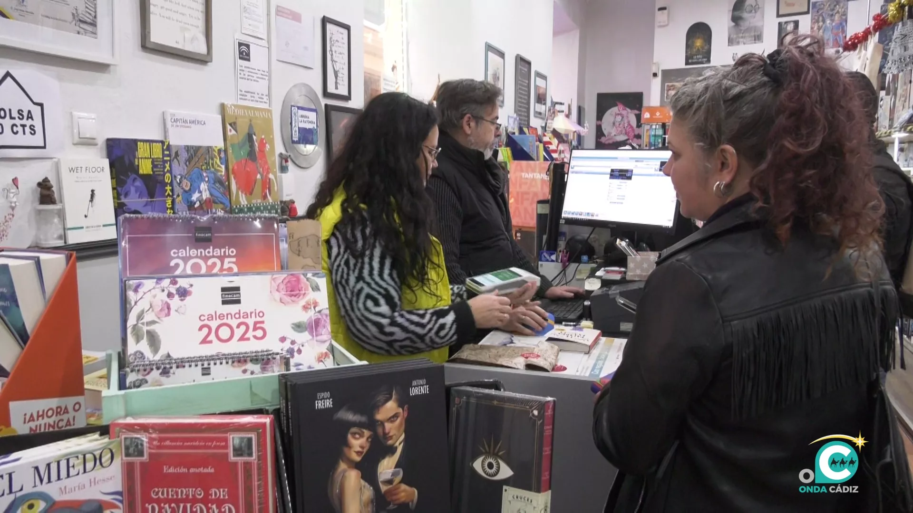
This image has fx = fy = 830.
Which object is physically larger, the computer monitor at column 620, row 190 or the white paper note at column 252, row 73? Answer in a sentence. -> Judging true size, the larger of the white paper note at column 252, row 73 and the computer monitor at column 620, row 190 is the computer monitor.
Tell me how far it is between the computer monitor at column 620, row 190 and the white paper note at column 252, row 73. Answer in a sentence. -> The Euclidean distance from the computer monitor at column 620, row 190 to the white paper note at column 252, row 73 measures 1.61 m.
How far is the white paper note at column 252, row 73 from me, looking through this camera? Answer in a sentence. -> The white paper note at column 252, row 73 appears at a camera distance of 3.20 m.
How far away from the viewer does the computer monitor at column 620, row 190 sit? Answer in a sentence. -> Measured from the camera, the computer monitor at column 620, row 190 is 3.59 m away.
